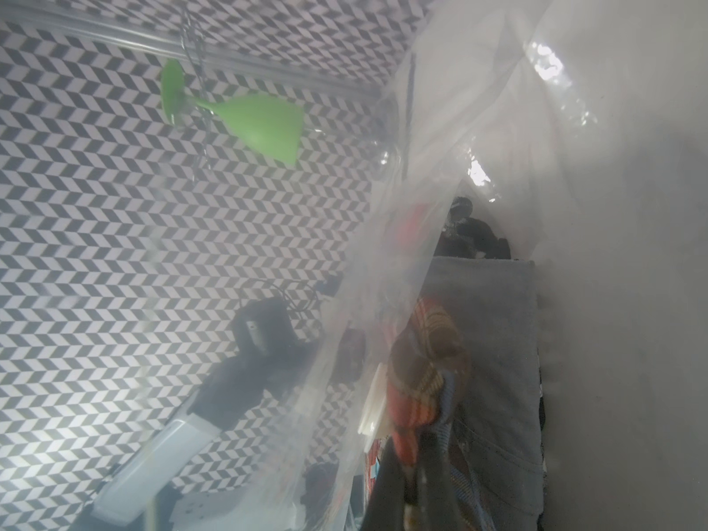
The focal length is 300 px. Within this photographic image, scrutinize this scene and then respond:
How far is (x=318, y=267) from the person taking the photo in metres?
0.714

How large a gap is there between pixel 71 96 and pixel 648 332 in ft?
2.662

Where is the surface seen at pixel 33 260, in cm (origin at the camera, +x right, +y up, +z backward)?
(-57.0, 0.7, -57.8)

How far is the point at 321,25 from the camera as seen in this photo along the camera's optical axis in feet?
1.632

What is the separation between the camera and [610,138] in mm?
144

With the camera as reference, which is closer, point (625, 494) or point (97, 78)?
point (625, 494)

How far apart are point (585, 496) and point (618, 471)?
0.088 ft

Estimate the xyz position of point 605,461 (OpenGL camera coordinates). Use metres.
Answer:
(0.128, -0.093, -0.140)

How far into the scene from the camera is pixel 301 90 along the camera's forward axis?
653 millimetres

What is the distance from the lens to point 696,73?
111 mm

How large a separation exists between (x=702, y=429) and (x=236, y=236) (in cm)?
68.8

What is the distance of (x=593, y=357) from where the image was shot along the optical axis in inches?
5.86

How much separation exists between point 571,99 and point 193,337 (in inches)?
28.64

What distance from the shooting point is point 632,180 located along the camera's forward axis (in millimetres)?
133

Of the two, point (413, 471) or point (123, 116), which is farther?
point (123, 116)

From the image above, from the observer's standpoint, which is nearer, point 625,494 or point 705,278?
point 705,278

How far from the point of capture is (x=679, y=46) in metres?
0.117

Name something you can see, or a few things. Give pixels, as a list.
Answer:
- upside-down green glass (260, 125)
- shirt (425, 367)
